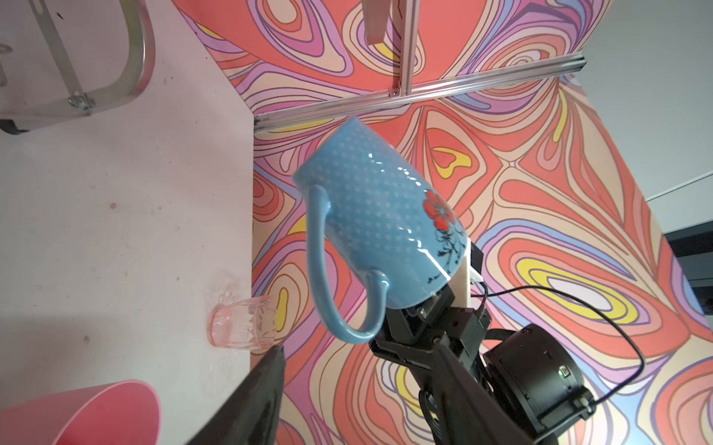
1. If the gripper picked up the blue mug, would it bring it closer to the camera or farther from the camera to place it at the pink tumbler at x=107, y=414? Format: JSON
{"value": "farther"}
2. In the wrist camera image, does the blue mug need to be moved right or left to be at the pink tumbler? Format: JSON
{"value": "left"}
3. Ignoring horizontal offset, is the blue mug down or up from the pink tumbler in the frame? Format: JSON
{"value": "up"}
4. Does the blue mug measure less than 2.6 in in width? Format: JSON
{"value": false}
